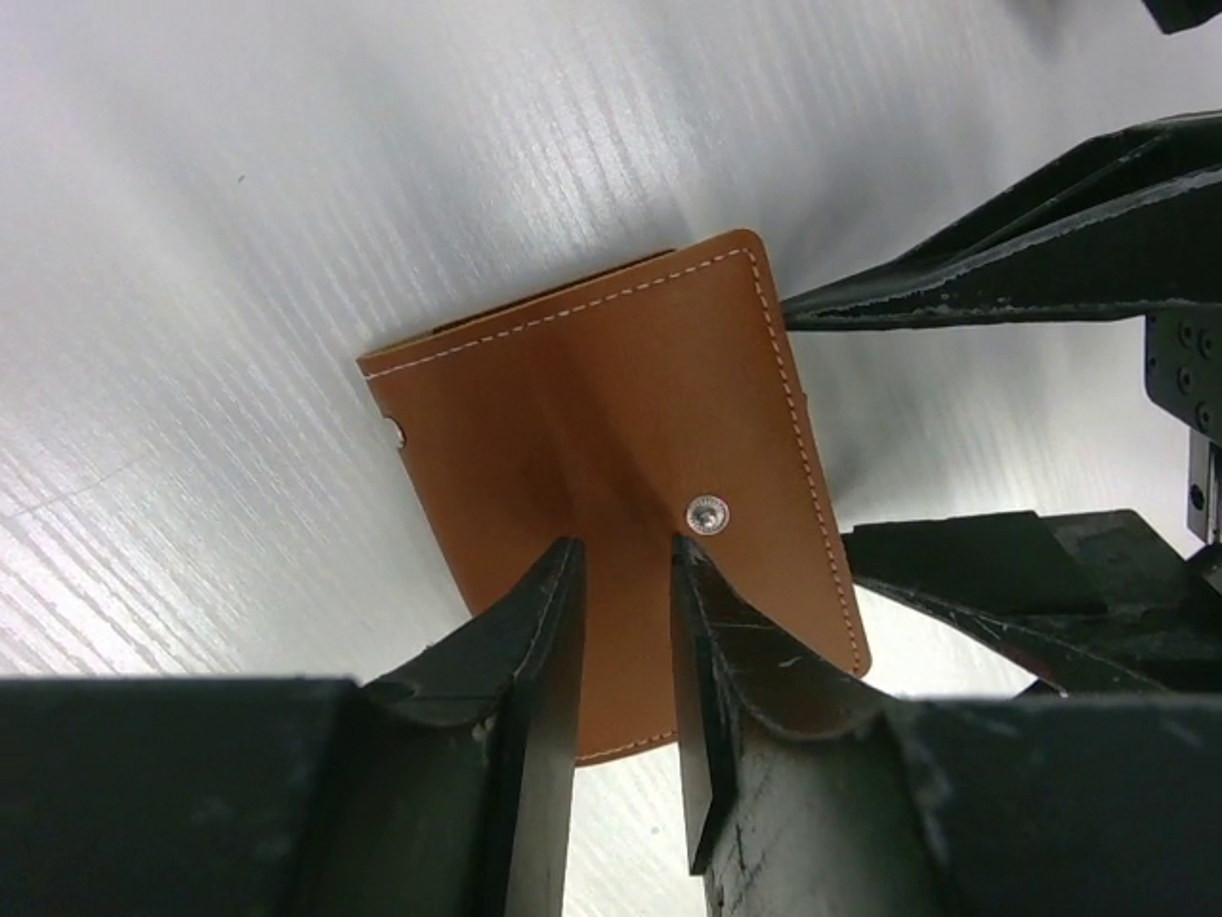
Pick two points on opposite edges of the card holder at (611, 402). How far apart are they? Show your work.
Physical size ≈ 7.8 cm
Opposite edges: (451, 570), (814, 447)
Apparent size = √((814 - 451)² + (570 - 447)²) = 383 px
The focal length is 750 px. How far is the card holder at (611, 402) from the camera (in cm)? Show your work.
Distance = focal length × physical size / apparent size = 750 × 7.8 / 383 = 15.3 cm
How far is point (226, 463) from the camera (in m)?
0.147
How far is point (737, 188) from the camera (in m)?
0.170
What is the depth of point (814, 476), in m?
0.155
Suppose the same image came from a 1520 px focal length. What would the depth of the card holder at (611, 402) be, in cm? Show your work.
Distance = focal length × physical size / apparent size = 1520 × 7.8 / 383 = 31.0 cm
